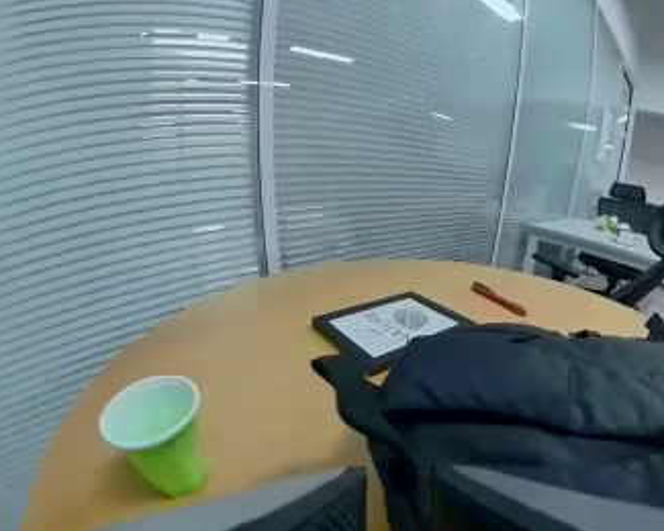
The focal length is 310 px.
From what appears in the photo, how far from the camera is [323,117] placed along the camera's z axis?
75.5cm

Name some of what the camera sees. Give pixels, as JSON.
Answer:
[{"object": "backpack", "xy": [593, 397]}]

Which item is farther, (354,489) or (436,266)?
(436,266)

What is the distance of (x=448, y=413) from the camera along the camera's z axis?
0.175 meters

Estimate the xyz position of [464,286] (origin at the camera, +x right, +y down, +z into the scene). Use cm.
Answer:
(27.8, 4.0, 60.8)

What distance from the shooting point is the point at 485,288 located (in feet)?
1.868

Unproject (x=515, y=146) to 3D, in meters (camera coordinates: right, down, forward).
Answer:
(0.811, -0.581, 1.240)

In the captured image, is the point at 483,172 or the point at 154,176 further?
the point at 483,172

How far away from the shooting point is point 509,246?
1.456 metres

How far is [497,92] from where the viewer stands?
3.527ft

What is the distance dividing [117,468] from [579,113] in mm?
2558

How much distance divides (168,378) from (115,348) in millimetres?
517

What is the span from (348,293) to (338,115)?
476 mm

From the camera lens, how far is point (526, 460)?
14.4cm

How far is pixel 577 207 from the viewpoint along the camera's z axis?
1.965 meters

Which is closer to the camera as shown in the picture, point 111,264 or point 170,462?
point 170,462

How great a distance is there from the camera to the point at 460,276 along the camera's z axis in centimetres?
66.9

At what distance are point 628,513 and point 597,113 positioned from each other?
2914mm
